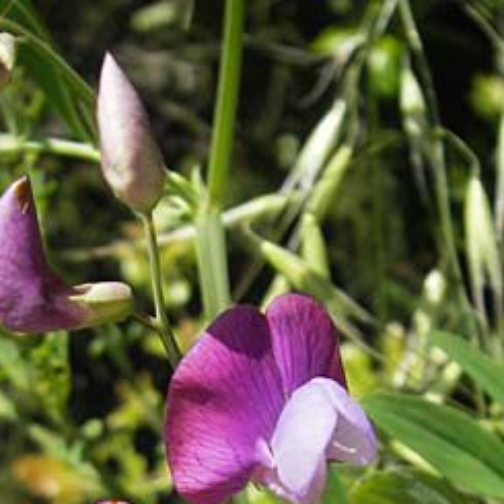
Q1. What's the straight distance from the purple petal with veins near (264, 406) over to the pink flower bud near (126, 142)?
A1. It comes to 4 centimetres.

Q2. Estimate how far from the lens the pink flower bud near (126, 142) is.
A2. Looks like 27 centimetres.

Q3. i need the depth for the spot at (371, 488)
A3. Somewhere near 32 centimetres.

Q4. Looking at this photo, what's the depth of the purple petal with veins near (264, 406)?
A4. 27 centimetres, roughly.

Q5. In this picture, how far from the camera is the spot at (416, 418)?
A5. The camera is 31 centimetres from the spot at (416, 418).

